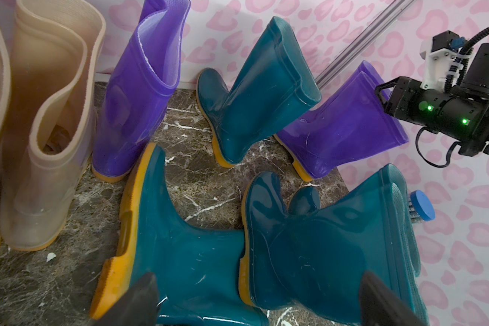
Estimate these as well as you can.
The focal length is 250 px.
If a fog effect that thickens with distance were added to this image, which of the dark teal boot at (273, 92) or the purple rain boot at (142, 84) would stay more clearly visible?
[1] the purple rain boot [2] the dark teal boot
[1] the purple rain boot
For someone facing the camera, would it be right to tell them the purple rain boot at (142, 84) is on their right compared to the dark teal boot at (273, 92)?
[1] yes [2] no
[1] yes
If this photo were rotated a quarter turn clockwise, would the purple rain boot at (142, 84) end up below or above the dark teal boot at (273, 92)?
[1] above [2] below
[1] above
